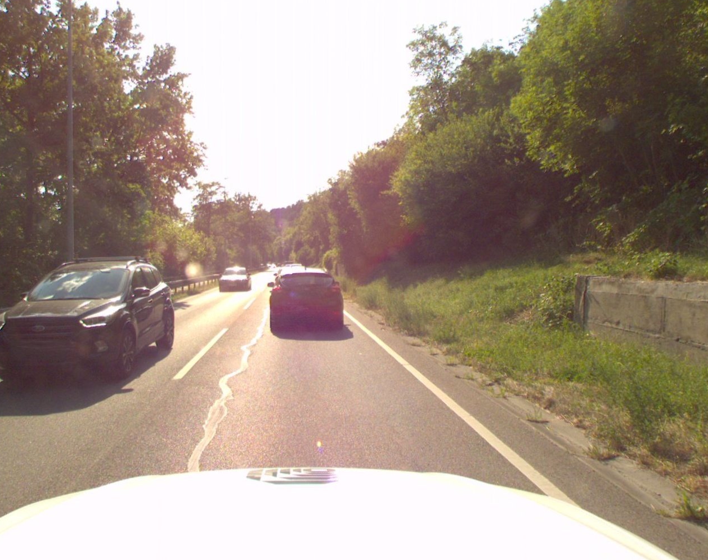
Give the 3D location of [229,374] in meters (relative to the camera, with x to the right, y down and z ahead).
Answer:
(-1.77, 1.30, 7.48)

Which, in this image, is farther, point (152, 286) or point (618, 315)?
point (152, 286)

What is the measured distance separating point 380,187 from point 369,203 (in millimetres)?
1038

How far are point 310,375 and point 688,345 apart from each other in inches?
181

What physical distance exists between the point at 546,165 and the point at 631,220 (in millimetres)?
5313

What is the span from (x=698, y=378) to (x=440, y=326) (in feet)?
15.9

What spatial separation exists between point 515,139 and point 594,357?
13.0 metres

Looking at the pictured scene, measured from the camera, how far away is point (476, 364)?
27.1 ft

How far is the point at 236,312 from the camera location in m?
17.4

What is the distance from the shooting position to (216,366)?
8.14 meters

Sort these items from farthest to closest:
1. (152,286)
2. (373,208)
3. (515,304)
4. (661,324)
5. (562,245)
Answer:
(373,208) > (562,245) > (515,304) > (152,286) > (661,324)

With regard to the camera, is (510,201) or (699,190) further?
(510,201)

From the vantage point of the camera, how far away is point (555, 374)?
741 centimetres

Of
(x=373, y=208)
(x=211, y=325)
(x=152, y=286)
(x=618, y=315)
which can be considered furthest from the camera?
(x=373, y=208)

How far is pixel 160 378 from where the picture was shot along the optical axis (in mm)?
7292

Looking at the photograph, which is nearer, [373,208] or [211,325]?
[211,325]

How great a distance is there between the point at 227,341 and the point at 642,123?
31.0 ft

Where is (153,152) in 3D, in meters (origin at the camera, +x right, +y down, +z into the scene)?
(-11.99, -7.45, 30.83)

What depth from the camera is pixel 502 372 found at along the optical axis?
7.54 meters

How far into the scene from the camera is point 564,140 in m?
13.0

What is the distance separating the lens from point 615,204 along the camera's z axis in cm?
1334

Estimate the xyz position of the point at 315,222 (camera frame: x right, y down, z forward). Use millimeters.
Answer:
(-5967, -8153, 78128)

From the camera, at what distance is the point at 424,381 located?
7177 mm
